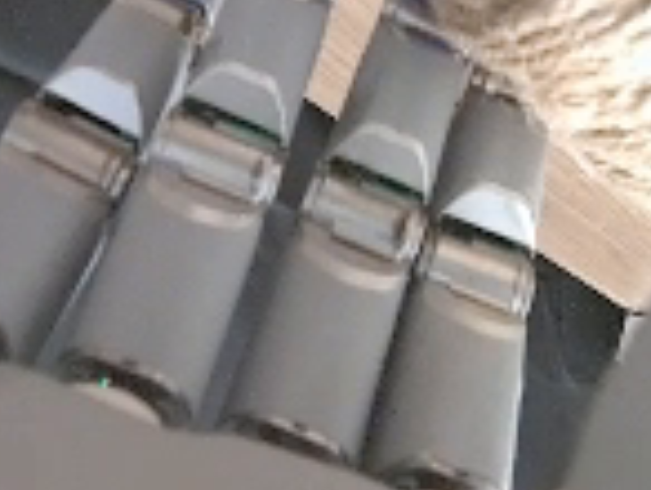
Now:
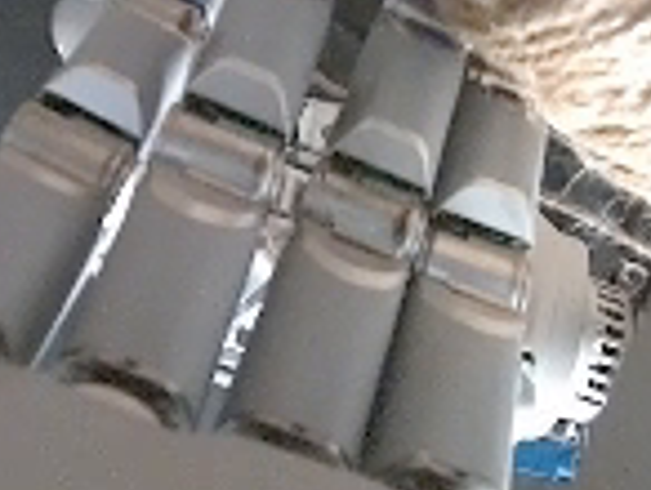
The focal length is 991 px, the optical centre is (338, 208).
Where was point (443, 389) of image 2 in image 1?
moved
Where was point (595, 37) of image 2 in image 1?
moved
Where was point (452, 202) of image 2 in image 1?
moved
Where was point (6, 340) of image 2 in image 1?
on the gripper
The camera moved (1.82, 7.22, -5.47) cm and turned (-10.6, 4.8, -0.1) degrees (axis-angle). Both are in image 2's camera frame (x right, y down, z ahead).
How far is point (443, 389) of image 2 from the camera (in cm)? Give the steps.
In image 1: it moved, so can't triangulate
Depth ≈ 11.7 cm
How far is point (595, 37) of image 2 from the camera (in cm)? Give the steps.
In image 1: it moved, so can't triangulate
Depth ≈ 11.0 cm
